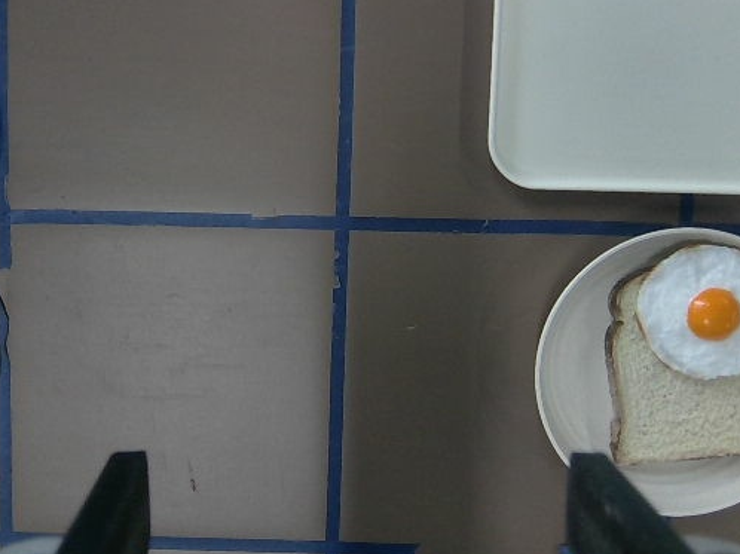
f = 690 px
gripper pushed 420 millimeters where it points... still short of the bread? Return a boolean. false
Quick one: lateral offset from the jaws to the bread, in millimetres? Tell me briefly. Looks like 241 millimeters to the right.
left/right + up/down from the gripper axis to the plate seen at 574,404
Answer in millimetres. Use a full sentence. The gripper should go 178 millimeters to the right and 107 millimeters down.
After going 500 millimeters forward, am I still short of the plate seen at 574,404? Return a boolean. false
